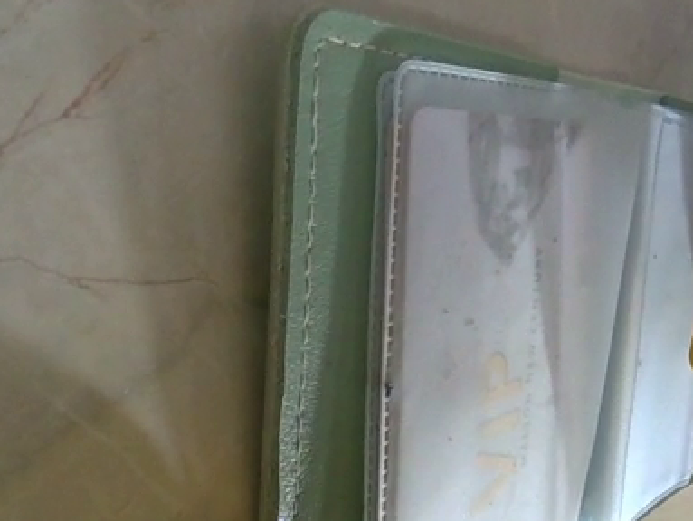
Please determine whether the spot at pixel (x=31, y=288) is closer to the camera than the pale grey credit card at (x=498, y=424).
yes
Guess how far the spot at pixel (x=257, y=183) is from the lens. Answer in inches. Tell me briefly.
Maybe 3.5 inches.
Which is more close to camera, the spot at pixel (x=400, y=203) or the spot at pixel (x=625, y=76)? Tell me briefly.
The spot at pixel (x=400, y=203) is the nearer one.
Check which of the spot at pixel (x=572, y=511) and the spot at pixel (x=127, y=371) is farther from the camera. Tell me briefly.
The spot at pixel (x=572, y=511) lies farther out.
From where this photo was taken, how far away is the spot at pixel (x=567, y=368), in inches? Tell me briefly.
I'd say 4.9 inches.
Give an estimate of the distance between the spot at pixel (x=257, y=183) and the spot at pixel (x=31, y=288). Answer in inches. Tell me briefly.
Somewhere around 1.1 inches.
